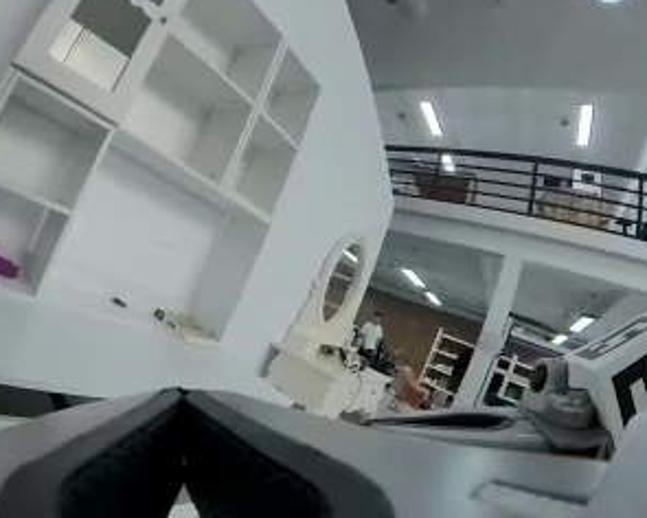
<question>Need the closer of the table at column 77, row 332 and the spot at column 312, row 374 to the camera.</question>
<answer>Looks like the table at column 77, row 332.</answer>
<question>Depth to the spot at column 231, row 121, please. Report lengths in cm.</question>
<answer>Looks like 105.9 cm.</answer>
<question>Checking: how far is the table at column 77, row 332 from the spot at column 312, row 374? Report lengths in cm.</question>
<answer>~134.2 cm</answer>
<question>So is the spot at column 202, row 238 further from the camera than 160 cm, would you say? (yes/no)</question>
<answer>No</answer>
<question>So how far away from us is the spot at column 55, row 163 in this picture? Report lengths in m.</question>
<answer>0.710 m.</answer>
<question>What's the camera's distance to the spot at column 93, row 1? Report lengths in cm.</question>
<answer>The camera is 50.4 cm from the spot at column 93, row 1.</answer>
